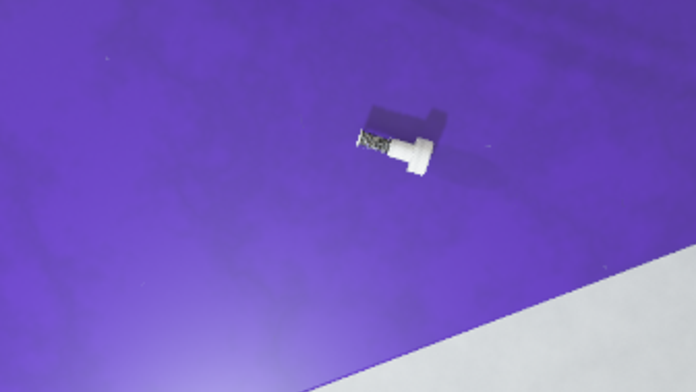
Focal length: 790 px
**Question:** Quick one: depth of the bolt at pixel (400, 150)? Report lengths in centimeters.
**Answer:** The depth is 33.8cm.

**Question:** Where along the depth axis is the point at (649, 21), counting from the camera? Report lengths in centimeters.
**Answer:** Roughly 33.0cm.

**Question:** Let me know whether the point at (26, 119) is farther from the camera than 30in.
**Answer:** no

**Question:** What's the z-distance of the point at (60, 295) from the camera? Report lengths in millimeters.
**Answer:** Close to 376mm.

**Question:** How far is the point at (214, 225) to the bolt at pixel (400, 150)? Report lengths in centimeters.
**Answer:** 9.2cm or so.

